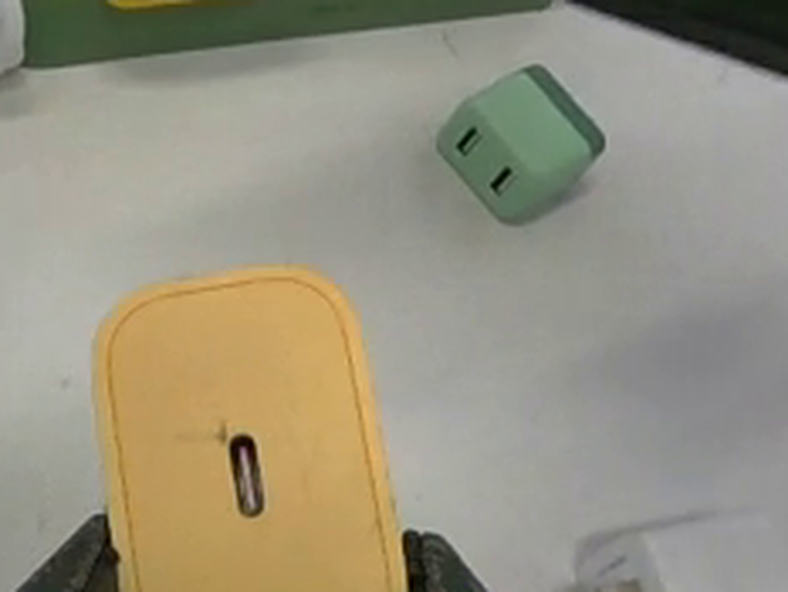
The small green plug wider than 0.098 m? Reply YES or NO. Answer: NO
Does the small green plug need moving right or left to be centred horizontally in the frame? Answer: left
